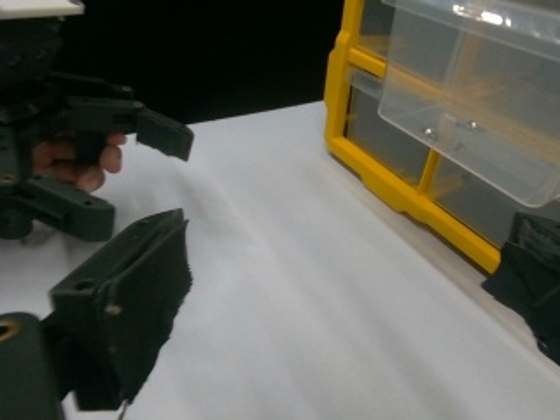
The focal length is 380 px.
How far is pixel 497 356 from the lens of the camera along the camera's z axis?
23.9cm

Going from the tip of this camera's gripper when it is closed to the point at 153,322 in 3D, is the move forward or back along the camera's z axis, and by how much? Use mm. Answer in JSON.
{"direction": "back", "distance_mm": 32}

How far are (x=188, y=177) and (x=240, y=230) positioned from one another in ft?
0.313

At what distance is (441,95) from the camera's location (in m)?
0.201

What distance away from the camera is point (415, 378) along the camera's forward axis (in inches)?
8.94

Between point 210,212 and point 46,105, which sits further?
point 210,212

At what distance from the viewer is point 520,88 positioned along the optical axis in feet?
0.545

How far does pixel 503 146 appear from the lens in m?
0.179

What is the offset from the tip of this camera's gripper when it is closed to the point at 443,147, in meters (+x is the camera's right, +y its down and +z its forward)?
(0.075, -0.043, 0.094)

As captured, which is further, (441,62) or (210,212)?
(210,212)

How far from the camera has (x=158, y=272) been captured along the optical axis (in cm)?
8.0

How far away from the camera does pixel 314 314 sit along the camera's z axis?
10.35 inches

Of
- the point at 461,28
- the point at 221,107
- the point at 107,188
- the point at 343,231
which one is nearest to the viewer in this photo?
the point at 461,28

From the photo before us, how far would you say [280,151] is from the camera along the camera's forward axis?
1.419 ft

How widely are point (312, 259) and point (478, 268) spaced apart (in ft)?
0.447

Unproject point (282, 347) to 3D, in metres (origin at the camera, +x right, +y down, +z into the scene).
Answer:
(0.002, 0.088, 0.243)

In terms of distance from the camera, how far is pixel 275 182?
0.384 m

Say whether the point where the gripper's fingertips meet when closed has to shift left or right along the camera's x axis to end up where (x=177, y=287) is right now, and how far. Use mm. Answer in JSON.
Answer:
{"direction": "left", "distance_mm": 40}

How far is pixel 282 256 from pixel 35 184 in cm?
17.5

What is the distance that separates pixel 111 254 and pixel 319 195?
30.5 centimetres

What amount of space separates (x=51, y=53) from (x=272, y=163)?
0.225 meters

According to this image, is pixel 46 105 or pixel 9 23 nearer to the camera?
pixel 9 23

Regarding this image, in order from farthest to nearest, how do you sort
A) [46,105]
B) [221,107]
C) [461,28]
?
[221,107], [46,105], [461,28]

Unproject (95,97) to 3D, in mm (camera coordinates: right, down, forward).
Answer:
(-124, -76, 263)

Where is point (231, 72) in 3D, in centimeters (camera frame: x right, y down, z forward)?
(-7.1, -20.6, 57.4)

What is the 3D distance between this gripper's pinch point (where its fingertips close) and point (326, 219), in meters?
0.232

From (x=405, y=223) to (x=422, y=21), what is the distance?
0.186 metres
